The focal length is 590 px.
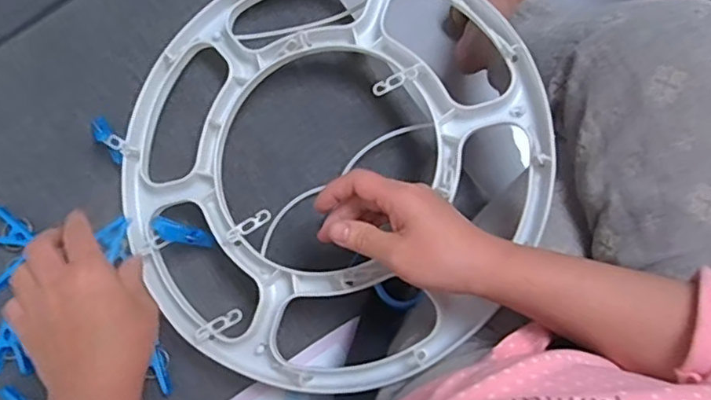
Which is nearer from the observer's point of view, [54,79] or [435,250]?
[435,250]

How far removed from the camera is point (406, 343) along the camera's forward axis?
1.569 ft

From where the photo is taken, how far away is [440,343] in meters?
0.455

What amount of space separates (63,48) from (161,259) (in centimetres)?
24.6

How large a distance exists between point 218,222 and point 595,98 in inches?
12.95

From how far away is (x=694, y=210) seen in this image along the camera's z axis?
1.320ft

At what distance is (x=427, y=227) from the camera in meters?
0.390

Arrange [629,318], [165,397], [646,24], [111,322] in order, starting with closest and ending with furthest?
[629,318], [111,322], [646,24], [165,397]

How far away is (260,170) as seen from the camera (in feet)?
1.843

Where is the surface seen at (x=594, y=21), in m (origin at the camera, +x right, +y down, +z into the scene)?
(0.205, -0.153, 0.492)

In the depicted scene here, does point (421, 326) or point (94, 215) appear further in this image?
point (94, 215)

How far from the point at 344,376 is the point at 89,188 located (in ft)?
1.002

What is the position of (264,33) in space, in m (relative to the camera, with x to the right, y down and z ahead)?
(-0.087, -0.160, 0.568)

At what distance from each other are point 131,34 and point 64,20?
0.072 meters

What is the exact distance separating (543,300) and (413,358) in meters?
0.127

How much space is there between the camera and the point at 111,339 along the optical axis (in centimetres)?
38.8

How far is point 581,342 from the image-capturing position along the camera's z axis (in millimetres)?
374

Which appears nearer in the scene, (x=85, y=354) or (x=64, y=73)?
(x=85, y=354)

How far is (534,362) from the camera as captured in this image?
32.4 cm

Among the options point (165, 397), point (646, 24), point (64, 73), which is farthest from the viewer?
point (64, 73)

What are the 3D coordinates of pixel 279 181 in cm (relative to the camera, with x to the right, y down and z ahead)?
(-7.1, -1.8, 55.9)

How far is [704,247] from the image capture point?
0.399 meters

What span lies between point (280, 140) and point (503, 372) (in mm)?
327
